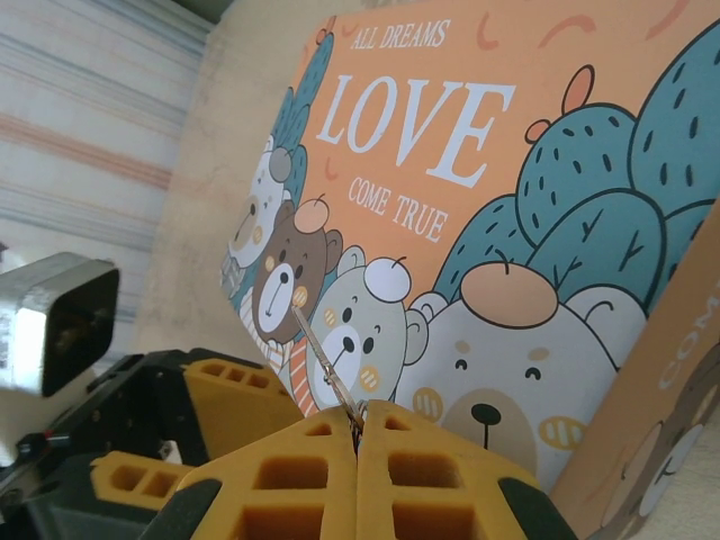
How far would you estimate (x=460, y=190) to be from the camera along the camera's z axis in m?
0.104

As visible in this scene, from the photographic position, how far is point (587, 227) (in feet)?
0.257

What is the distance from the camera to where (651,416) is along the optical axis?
89 millimetres

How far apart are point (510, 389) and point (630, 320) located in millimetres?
25

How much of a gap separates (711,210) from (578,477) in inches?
1.97

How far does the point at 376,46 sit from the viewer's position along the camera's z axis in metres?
0.147

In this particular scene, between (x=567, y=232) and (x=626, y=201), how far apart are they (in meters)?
0.011

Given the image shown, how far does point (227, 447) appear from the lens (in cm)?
21.6

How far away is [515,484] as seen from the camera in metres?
0.063

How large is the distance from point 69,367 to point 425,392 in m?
0.129

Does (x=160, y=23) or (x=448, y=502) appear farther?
(x=160, y=23)

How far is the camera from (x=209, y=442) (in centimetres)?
21.6

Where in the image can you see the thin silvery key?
[321, 360]

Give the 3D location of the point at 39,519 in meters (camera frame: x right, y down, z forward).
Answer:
(-0.097, 0.077, 0.134)

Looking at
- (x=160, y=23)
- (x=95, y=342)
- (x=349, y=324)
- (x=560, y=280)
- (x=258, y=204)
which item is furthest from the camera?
(x=160, y=23)

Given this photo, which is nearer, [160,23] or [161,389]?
[161,389]

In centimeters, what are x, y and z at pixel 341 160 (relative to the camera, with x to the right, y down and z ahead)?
(-0.5, -3.6, 14.9)

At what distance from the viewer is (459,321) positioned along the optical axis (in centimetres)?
9.6
